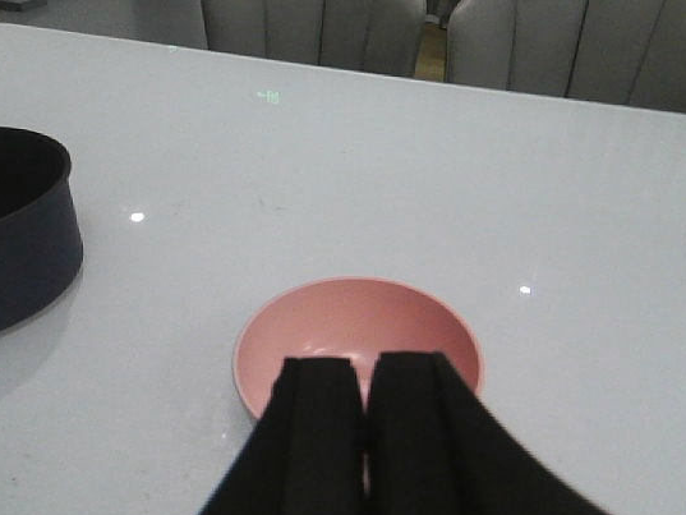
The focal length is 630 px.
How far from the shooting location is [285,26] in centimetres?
137.0

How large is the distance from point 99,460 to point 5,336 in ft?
0.43

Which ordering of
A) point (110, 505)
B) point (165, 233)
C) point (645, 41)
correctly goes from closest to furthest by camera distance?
point (110, 505)
point (165, 233)
point (645, 41)

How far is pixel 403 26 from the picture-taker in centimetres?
121.7

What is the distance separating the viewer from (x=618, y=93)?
119.0 centimetres

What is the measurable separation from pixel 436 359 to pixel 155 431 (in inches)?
11.80

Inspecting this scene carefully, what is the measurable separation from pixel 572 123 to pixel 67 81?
0.66 m

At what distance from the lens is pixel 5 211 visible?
0.55 m

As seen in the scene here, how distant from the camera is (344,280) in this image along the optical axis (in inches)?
15.85

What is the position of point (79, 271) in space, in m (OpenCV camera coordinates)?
(-0.203, 0.011, 0.492)

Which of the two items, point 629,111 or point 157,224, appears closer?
point 157,224

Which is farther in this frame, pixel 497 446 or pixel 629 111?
pixel 629 111

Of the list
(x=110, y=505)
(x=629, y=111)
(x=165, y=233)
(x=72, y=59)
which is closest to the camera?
(x=110, y=505)

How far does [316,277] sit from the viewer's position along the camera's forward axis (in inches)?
19.56

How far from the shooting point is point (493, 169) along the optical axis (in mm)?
661

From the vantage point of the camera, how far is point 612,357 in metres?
0.43

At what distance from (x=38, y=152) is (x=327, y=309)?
0.941ft

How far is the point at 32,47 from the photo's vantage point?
934 mm

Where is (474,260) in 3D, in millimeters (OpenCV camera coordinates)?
(110, 2, 524)

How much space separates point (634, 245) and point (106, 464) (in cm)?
44.8

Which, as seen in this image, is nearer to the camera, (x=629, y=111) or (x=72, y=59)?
(x=629, y=111)

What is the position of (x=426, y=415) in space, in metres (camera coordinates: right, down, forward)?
(0.013, 0.025, 0.099)

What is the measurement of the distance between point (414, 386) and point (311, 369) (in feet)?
0.06
